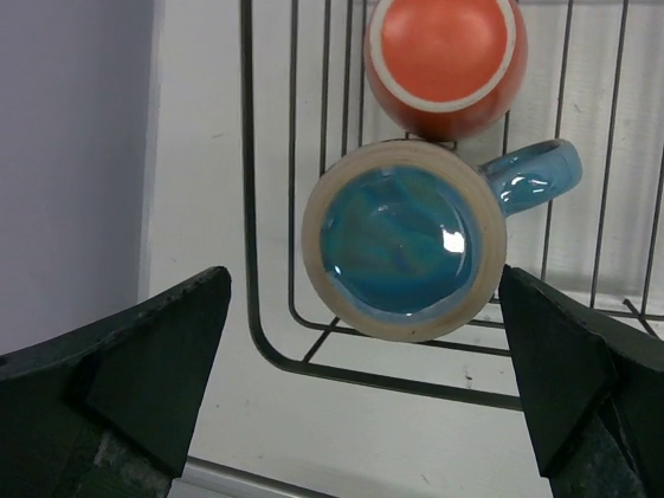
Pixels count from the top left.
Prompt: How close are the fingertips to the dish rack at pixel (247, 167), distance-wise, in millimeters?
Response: Looks like 102 millimeters.

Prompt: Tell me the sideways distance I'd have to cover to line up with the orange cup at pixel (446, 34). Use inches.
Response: Estimate: 1.3 inches right.

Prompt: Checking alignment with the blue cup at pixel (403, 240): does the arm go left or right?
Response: For the blue cup at pixel (403, 240), it's right.

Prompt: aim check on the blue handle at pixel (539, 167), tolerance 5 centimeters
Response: No.

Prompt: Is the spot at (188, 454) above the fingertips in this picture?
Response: No.

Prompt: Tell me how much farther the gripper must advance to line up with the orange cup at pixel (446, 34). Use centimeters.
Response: Around 9.1 centimeters to go.

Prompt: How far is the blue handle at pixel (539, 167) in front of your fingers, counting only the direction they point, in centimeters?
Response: Looks like 6.1 centimeters.

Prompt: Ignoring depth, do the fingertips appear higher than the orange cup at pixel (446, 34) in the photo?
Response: No.

